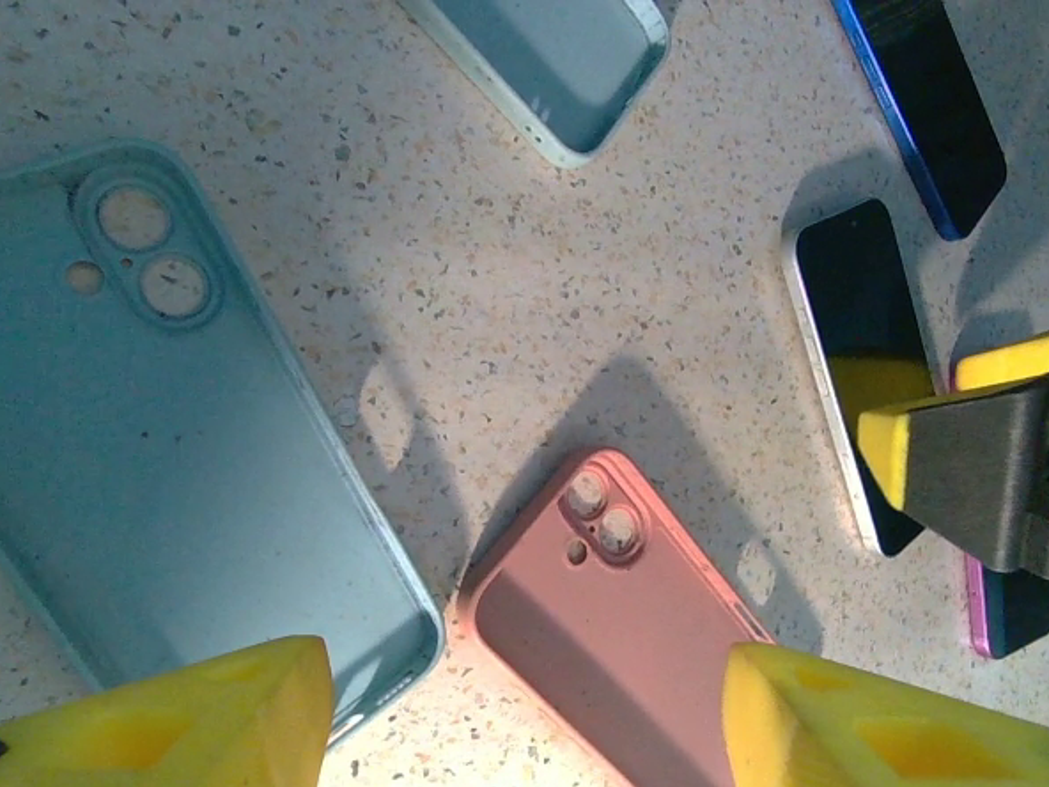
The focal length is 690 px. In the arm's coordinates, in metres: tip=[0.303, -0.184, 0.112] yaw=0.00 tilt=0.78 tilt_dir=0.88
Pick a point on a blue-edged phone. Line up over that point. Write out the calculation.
Blue-edged phone: pixel (924, 98)
Going straight down, the gripper lands at: (321, 589)
Gap right in the picture ≈ 0.273 m
Gap up in the picture ≈ 0.213 m
Picture right, in the arm's axes = (cos(yaw), sin(yaw)) = (cos(0.00), sin(0.00)) = (1.000, 0.000)
Picture up, in the arm's axes = (-sin(yaw), cos(yaw)) = (0.000, 1.000)
Move = gap right × picture right + gap up × picture up = 0.273 × (1.000, 0.000) + 0.213 × (0.000, 1.000) = (0.273, 0.213) m
New position = tip + move = (0.303, -0.184) + (0.273, 0.213) = (0.576, 0.029) m
Length of the move = √(0.273² + 0.213²) = 0.346 m
Lined up before the move (within 0.02 m)? 0.346 ≥ 0.02, so no
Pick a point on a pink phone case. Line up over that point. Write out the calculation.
Pink phone case: pixel (631, 628)
Going straight down, the gripper lands at: (321, 589)
Gap right in the picture ≈ 0.102 m
Gap up in the picture ≈ -0.018 m
Picture right, in the arm's axes = (cos(yaw), sin(yaw)) = (cos(0.00), sin(0.00)) = (1.000, 0.000)
Picture up, in the arm's axes = (-sin(yaw), cos(yaw)) = (0.000, 1.000)
Move = gap right × picture right + gap up × picture up = 0.102 × (1.000, 0.000) + (-0.018) × (0.000, 1.000) = (0.102, -0.018) m
New position = tip + move = (0.303, -0.184) + (0.102, -0.018) = (0.405, -0.202) m
Length of the move = √(0.102² + (-0.018)²) = 0.104 m
Lined up before the move (within 0.02 m)? 0.104 ≥ 0.02, so no
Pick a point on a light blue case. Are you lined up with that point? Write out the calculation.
Light blue case: pixel (146, 408)
Going straight down, the gripper lands at: (321, 589)
Gap right in the picture ≈ -0.043 m
Gap up in the picture ≈ 0.044 m
Picture right, in the arm's axes = (cos(yaw), sin(yaw)) = (cos(0.00), sin(0.00)) = (1.000, 0.000)
Picture up, in the arm's axes = (-sin(yaw), cos(yaw)) = (0.000, 1.000)
Move = gap right × picture right + gap up × picture up = -0.043 × (1.000, 0.000) + 0.044 × (0.000, 1.000) = (-0.043, 0.044) m
New position = tip + move = (0.303, -0.184) + (-0.043, 0.044) = (0.260, -0.140) m
Length of the move = √((-0.043)² + 0.044²) = 0.062 m
Lined up (within 0.02 m)? 0.062 ≥ 0.02, so no
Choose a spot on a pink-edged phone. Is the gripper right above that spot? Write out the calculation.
Pink-edged phone: pixel (1012, 612)
Going straight down, the gripper lands at: (321, 589)
Gap right in the picture ≈ 0.341 m
Gap up in the picture ≈ -0.032 m
Picture right, in the arm's axes = (cos(yaw), sin(yaw)) = (cos(0.00), sin(0.00)) = (1.000, 0.000)
Picture up, in the arm's axes = (-sin(yaw), cos(yaw)) = (0.000, 1.000)
Move = gap right × picture right + gap up × picture up = 0.341 × (1.000, 0.000) + (-0.032) × (0.000, 1.000) = (0.341, -0.032) m
New position = tip + move = (0.303, -0.184) + (0.341, -0.032) = (0.644, -0.216) m
Length of the move = √(0.341² + (-0.032)²) = 0.342 m
Lined up (within 0.02 m)? 0.342 ≥ 0.02, so no
